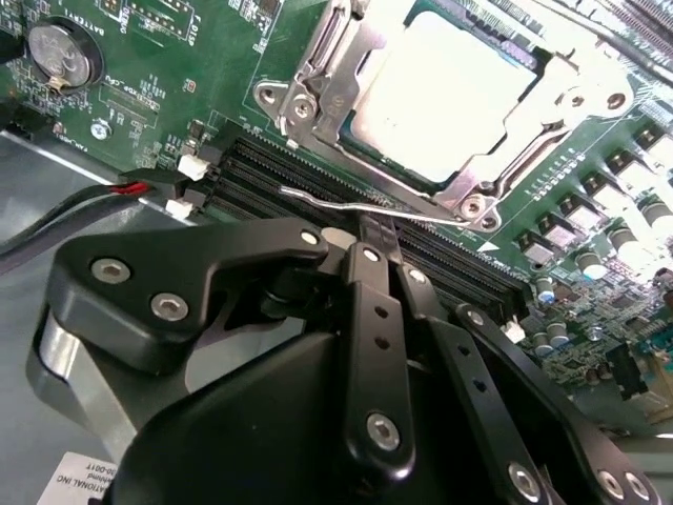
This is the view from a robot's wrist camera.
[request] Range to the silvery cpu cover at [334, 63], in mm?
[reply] 124 mm
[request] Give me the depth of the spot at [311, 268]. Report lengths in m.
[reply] 0.111 m
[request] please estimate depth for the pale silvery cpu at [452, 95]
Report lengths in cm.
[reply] 12.4 cm
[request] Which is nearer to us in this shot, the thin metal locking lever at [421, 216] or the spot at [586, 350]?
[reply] the thin metal locking lever at [421, 216]
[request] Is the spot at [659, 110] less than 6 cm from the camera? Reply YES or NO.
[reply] NO
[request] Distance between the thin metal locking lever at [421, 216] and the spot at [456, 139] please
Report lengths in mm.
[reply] 35 mm
